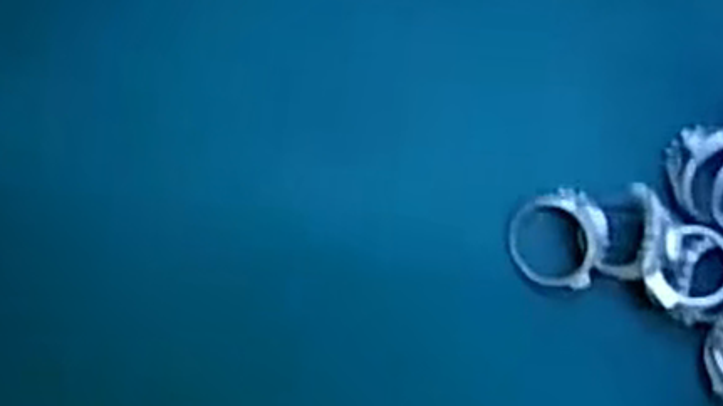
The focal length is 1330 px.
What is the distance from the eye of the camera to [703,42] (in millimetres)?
325

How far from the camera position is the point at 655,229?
0.983 feet

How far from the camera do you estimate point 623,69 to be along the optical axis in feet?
1.072

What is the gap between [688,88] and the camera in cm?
32.3

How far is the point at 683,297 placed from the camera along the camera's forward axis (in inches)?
12.02

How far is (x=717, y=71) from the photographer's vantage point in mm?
322

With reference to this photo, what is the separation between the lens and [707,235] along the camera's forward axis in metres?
0.310

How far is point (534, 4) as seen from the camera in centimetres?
32.9
